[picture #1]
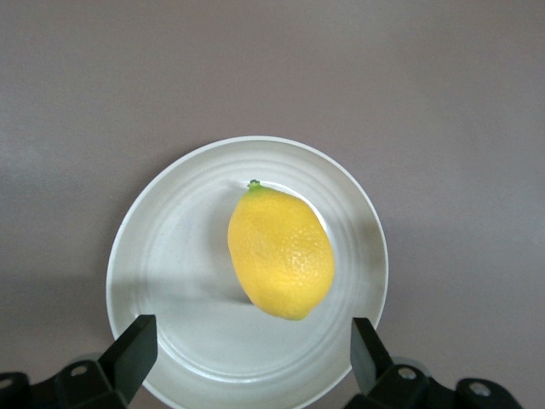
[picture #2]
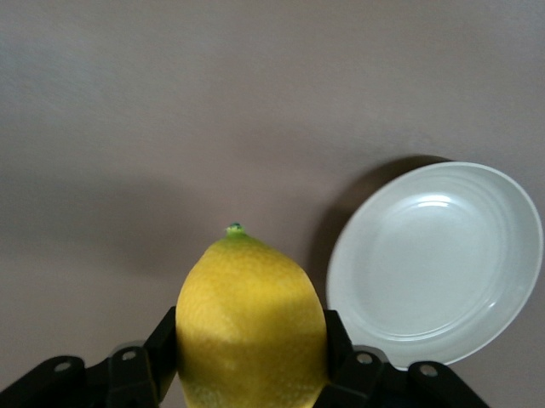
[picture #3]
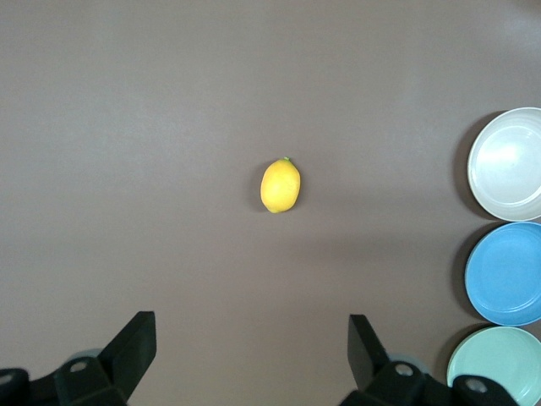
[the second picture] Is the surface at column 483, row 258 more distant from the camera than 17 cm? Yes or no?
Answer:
yes
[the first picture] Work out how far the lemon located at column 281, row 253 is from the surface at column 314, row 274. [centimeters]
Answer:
2.3 cm
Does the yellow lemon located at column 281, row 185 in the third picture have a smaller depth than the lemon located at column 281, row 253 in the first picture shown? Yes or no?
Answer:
no
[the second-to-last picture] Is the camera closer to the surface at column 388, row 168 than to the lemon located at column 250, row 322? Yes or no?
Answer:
no
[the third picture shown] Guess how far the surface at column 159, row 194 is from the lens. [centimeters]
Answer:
56.6 cm
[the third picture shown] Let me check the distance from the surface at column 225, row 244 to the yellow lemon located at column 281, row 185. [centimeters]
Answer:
15.6 cm
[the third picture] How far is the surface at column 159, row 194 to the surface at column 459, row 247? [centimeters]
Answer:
55.3 cm
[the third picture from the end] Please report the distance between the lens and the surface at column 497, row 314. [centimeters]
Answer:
32.1 cm
